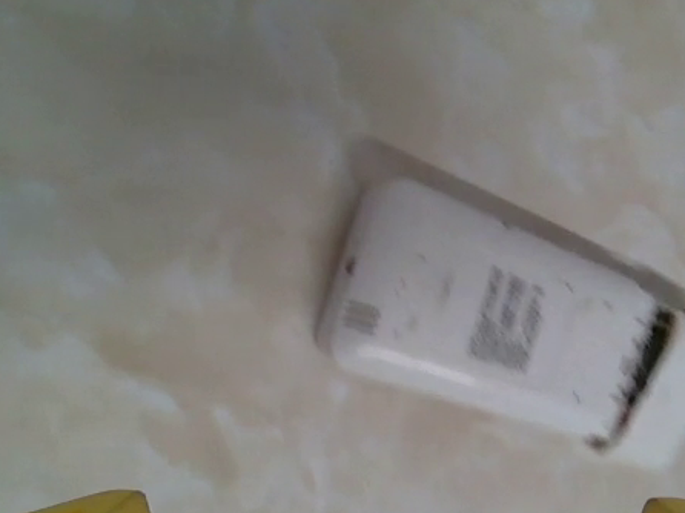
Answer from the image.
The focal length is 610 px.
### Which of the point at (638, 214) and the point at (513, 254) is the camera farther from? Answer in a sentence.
Out of the point at (638, 214) and the point at (513, 254), the one further from the camera is the point at (638, 214).

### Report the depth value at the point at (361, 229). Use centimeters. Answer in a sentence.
The point at (361, 229) is at a depth of 15.9 centimeters.

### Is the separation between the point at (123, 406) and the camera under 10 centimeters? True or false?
false

